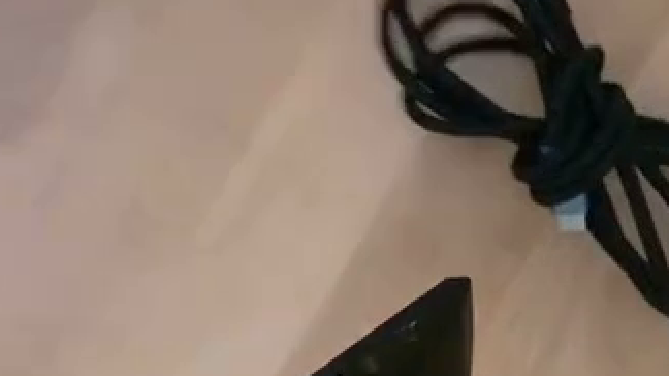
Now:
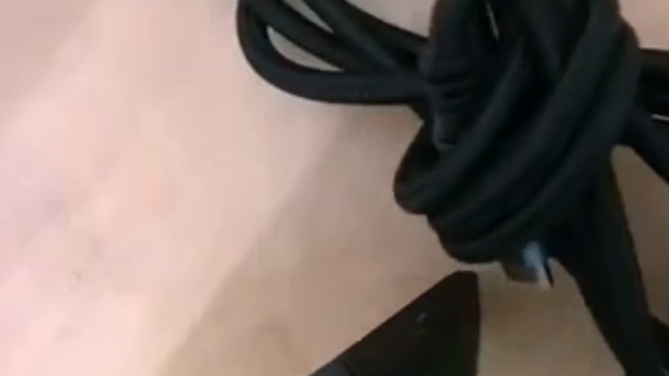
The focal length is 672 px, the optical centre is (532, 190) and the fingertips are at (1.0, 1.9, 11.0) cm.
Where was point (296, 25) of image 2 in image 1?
[432, 100]
